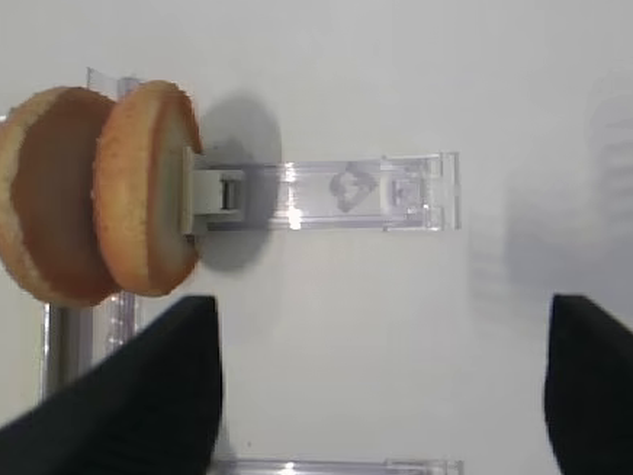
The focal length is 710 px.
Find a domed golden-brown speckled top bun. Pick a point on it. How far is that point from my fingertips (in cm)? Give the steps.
Where the fingertips would meet: at (382, 341), depth ~ 12.2 cm
Domed golden-brown speckled top bun: at (37, 172), depth ~ 27.3 cm
Forward = object depth - fingertip depth = 27.3 - 12.2 = 15.1 cm
Right of the fingertips ~ -13.2 cm
Down from the fingertips ~ -3.4 cm
Total distance = sqrt(forward**2 + right**2 + down**2) = sqrt(15.1**2 + (-13.2)**2 + (-3.4)**2) = 20.3 cm
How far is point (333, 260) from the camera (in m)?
0.354
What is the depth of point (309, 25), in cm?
36.3
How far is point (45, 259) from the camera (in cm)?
27.5
